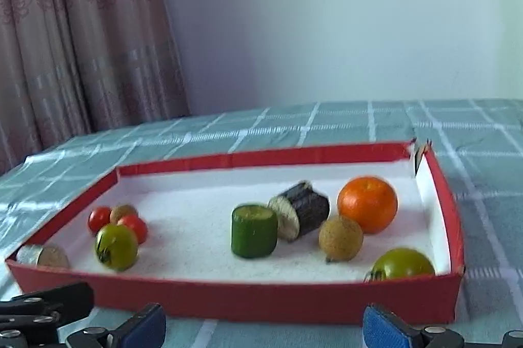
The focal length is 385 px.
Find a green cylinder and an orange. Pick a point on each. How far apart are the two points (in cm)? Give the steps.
Green cylinder: at (254, 231), depth: about 26.1 cm
Orange: at (368, 205), depth: about 26.0 cm
Gap across the image: about 8.1 cm
Depth gap = 26.1 - 26.0 = 0.1 cm
Total distance = sqrt(gap across the image^2 + depth gap^2) = sqrt(8.1^2 + 0.1^2) = 8.1 cm
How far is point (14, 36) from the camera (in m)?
0.81
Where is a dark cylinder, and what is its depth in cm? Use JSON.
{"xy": [303, 210], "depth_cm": 26.7}
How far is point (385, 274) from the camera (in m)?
0.19
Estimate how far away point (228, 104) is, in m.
1.38
